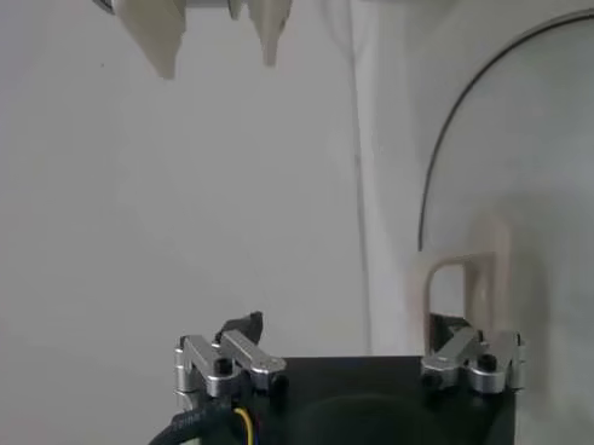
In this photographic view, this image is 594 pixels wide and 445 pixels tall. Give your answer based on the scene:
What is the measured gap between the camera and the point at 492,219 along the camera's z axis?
249 millimetres

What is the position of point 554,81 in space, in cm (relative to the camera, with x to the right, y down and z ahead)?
(12.7, -6.9, 19.0)

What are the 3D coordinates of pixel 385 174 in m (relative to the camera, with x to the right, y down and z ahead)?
(0.099, -0.053, 0.441)

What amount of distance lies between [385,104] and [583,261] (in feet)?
0.94

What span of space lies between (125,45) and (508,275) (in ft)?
1.65

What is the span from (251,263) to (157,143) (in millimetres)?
194

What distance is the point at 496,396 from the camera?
14.5 centimetres

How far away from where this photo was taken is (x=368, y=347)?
1.854ft

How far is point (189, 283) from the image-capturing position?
20.82 inches

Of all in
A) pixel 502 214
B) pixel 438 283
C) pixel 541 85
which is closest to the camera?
pixel 541 85

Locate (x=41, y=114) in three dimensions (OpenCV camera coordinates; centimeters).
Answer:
(-30.8, -13.1, 49.8)

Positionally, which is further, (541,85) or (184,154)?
(184,154)

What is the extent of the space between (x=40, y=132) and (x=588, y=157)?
21.84 inches

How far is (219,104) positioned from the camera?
0.53 metres

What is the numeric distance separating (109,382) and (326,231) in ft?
1.12

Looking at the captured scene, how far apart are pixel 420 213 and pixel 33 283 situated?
0.47 metres

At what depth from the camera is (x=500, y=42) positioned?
8.98 inches

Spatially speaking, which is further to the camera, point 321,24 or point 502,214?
point 321,24

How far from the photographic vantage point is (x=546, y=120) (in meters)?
0.20

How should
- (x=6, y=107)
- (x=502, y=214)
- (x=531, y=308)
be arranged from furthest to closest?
(x=6, y=107) → (x=502, y=214) → (x=531, y=308)

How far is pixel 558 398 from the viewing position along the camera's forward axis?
203mm

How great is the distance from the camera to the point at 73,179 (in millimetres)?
506

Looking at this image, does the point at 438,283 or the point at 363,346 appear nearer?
the point at 438,283
